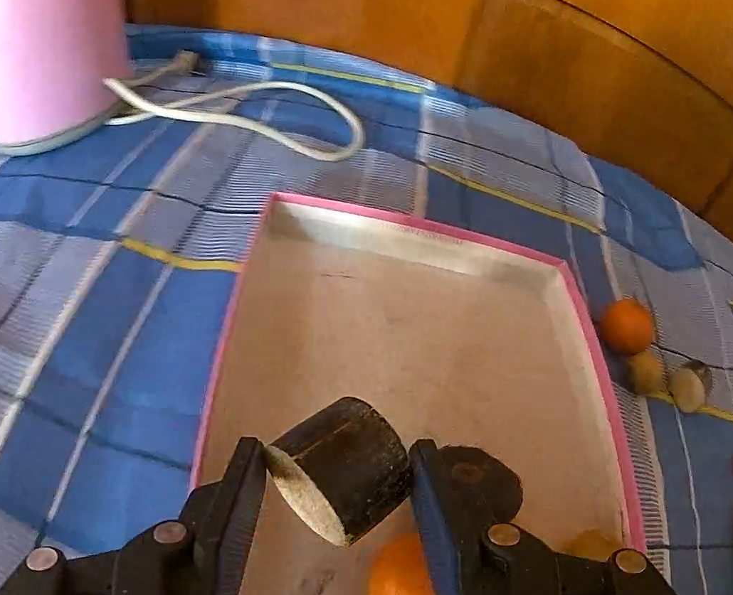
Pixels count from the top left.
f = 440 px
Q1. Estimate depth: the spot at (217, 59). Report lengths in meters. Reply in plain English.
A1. About 0.394 m from the camera.

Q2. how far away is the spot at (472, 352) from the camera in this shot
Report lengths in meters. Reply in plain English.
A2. That's 0.225 m.

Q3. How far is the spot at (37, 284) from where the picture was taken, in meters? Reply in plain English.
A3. I'd say 0.190 m.

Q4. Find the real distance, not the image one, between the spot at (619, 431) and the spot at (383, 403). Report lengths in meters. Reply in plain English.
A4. Somewhere around 0.120 m.

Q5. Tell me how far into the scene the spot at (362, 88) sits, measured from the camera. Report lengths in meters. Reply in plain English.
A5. Depth: 0.409 m.

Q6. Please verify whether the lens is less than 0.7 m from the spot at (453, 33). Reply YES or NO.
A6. YES

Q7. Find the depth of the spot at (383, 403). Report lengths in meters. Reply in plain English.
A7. Roughly 0.193 m from the viewpoint.

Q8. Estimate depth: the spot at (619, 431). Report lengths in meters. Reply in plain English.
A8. About 0.183 m.

